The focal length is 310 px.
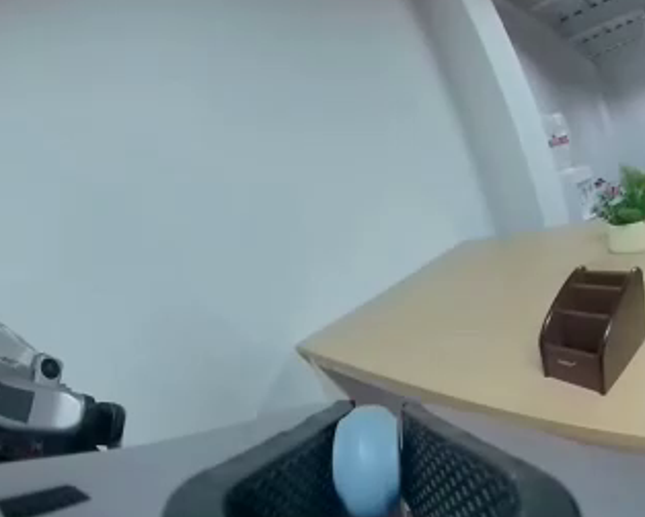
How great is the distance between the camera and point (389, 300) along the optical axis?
3.313 feet

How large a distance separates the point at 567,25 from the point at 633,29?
0.924 metres

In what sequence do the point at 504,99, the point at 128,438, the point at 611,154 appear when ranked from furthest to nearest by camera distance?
the point at 611,154
the point at 504,99
the point at 128,438

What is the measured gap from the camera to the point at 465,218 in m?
1.434

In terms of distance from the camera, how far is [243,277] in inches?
35.83

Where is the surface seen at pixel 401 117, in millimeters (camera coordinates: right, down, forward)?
(331, -622, 1254)

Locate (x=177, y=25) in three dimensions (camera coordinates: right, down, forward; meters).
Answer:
(-0.493, -0.720, 0.830)

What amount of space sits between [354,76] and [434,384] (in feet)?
3.796

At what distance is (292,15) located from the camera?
39.98 inches

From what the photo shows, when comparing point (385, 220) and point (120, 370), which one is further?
point (385, 220)

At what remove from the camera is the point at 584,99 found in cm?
265.6

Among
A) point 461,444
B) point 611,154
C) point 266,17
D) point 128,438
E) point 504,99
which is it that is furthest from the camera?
point 611,154

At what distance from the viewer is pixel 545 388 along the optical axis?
1.188ft

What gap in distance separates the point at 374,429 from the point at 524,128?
1.872m

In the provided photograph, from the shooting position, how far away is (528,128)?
4.692 ft

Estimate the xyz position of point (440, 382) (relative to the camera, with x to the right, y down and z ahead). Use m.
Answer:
(0.200, 0.222, 0.499)

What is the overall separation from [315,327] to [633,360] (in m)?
0.844

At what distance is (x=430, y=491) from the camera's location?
7.8cm

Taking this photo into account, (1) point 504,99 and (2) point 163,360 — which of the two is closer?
(2) point 163,360

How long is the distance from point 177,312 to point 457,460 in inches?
34.46

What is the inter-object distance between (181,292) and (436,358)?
666 mm

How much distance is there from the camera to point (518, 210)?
141.1 centimetres

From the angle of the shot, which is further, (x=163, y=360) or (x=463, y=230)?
(x=463, y=230)
